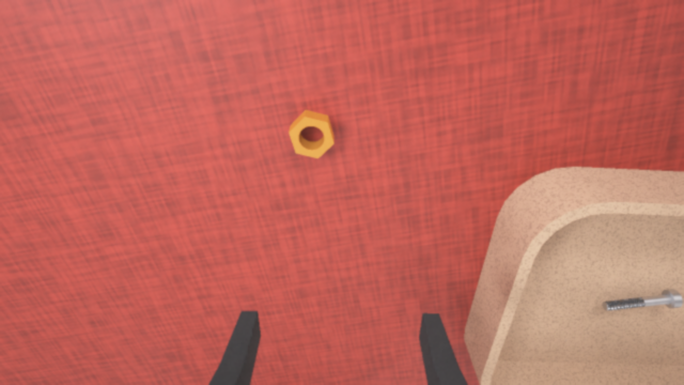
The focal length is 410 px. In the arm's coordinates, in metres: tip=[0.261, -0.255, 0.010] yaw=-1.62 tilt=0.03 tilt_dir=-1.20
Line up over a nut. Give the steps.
Nut: pixel (310, 145)
Spot straight below the gripper: (337, 200)
Gap right in the image ≈ -0.014 m
Gap up in the image ≈ 0.034 m
Image right, in the arm's axes = (cos(yaw), sin(yaw)) = (cos(-1.62), sin(-1.62)) = (-0.049, -0.999)
Image up, in the arm's axes = (-sin(yaw), cos(yaw)) = (0.999, -0.049)
Move = gap right * image right + gap up * image up = -0.014 * (-0.049, -0.999) + 0.034 * (0.999, -0.049) = (0.035, 0.012) m
New position = tip + move = (0.261, -0.255) + (0.035, 0.012) = (0.296, -0.243) m
Length of the move = sqrt(0.035^2 + 0.012^2) = 0.037 m
Lined up before the move (within 0.02 m)? 0.037 >= 0.02, so no
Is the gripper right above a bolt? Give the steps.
Bolt: pixel (664, 298)
Spot straight below the gripper: (337, 200)
Gap right in the image ≈ 0.201 m
Gap up in the image ≈ -0.063 m
Image right, in the arm's axes = (cos(yaw), sin(yaw)) = (cos(-1.62), sin(-1.62)) = (-0.049, -0.999)
Image up, in the arm's axes = (-sin(yaw), cos(yaw)) = (0.999, -0.049)
Move = gap right * image right + gap up * image up = 0.201 * (-0.049, -0.999) + (-0.063) * (0.999, -0.049) = (-0.073, -0.198) m
New position = tip + move = (0.261, -0.255) + (-0.073, -0.198) = (0.188, -0.453) m
Length of the move = sqrt((-0.073)^2 + (-0.198)^2) = 0.211 m
Lined up (within 0.02 m)? 0.211 >= 0.02, so no
